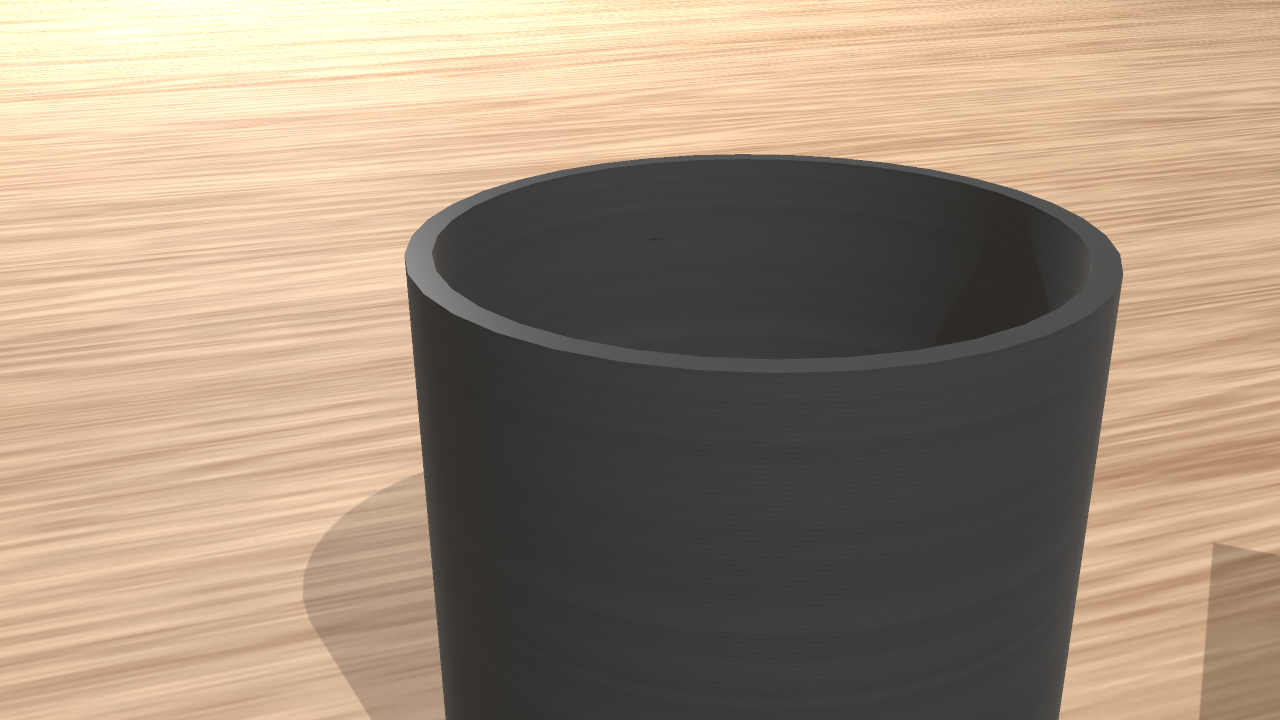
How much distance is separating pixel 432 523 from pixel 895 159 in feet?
1.28

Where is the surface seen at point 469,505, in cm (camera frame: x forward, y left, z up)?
(12.9, 1.8, -1.5)

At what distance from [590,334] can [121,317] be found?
21.2 centimetres

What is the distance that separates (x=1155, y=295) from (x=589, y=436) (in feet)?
0.92

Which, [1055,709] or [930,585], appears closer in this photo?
[930,585]

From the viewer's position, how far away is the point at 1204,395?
0.29m

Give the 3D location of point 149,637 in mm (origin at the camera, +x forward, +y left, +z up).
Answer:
(205, 80, -45)

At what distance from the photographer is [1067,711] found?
18.5 cm

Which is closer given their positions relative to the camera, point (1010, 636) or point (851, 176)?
point (1010, 636)

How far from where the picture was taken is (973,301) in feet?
0.55

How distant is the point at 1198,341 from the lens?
318 millimetres

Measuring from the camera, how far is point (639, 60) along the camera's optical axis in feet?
2.38

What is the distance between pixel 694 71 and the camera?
0.69 metres

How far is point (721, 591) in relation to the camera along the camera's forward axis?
0.380 ft

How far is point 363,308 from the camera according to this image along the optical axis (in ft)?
1.14

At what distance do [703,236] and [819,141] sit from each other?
1.187 feet
